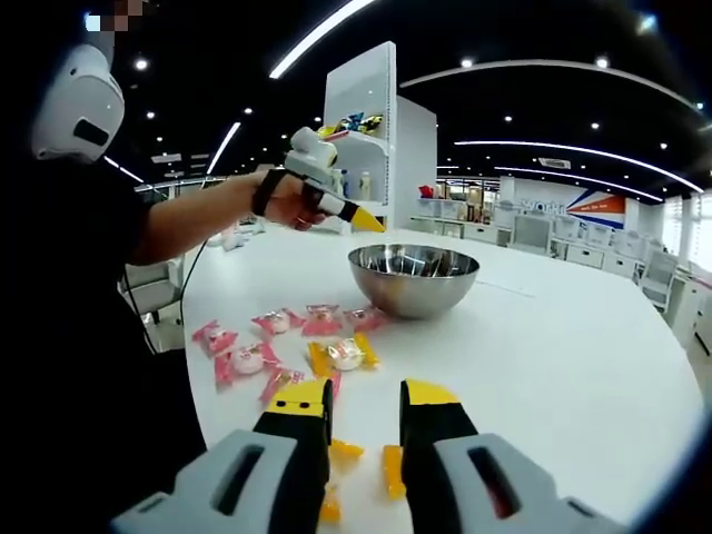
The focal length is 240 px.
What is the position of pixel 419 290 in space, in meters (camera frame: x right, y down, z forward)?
(0.063, 0.027, 0.271)

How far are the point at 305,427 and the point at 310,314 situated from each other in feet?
0.880

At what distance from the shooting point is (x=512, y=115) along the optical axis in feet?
9.508

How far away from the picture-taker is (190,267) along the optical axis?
578 mm

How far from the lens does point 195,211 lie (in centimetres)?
29.9

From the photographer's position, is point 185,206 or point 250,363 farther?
point 185,206

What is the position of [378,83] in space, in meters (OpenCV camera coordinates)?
(0.080, -1.173, 1.160)

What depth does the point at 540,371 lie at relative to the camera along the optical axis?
20.4cm

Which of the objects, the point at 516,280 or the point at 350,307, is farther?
the point at 516,280

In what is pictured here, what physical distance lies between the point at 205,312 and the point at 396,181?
2924mm

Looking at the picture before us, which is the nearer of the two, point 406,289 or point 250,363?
point 250,363

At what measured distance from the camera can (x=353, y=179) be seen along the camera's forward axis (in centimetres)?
139.4

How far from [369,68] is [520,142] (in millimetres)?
4290

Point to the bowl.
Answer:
(414,276)

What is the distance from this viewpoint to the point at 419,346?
27.7 centimetres

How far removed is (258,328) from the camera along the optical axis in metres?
0.302

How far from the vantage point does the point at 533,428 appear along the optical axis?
13.1cm

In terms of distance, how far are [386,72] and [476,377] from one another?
63.32 inches
